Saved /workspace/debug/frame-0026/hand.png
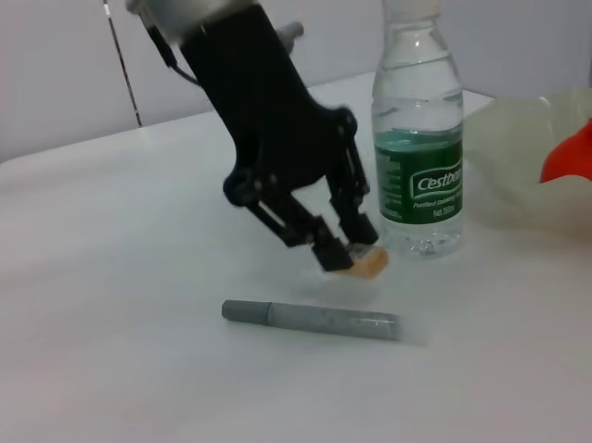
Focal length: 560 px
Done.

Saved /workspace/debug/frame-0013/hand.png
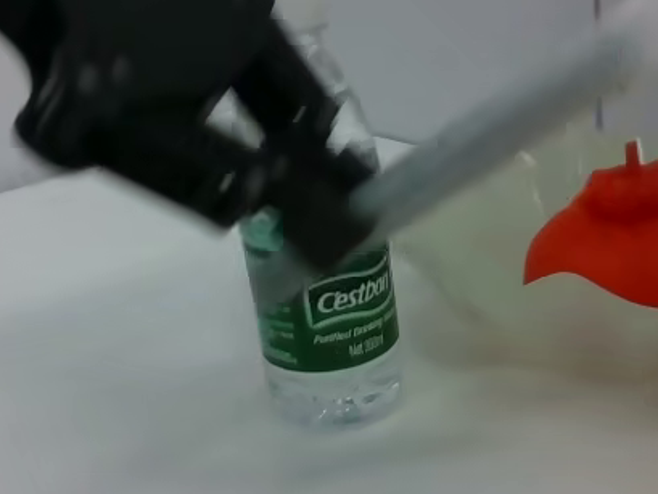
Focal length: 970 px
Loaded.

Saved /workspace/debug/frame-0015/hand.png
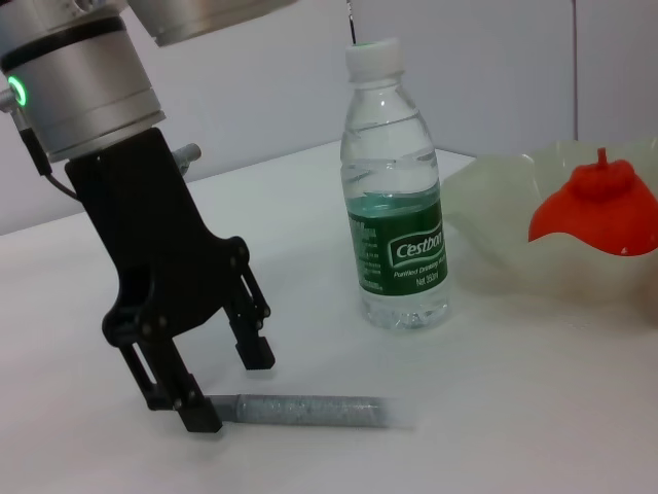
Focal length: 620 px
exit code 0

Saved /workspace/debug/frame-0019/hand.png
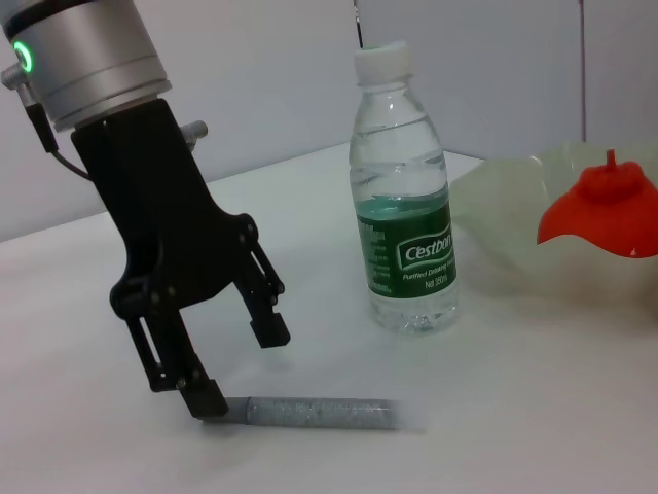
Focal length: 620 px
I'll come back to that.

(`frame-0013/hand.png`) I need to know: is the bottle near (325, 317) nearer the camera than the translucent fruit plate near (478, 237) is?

Yep.

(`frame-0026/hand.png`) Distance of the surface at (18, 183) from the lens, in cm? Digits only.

68.0

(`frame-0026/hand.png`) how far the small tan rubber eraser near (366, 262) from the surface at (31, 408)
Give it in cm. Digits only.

21.2

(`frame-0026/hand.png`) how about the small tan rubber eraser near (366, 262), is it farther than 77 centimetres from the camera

Nope.

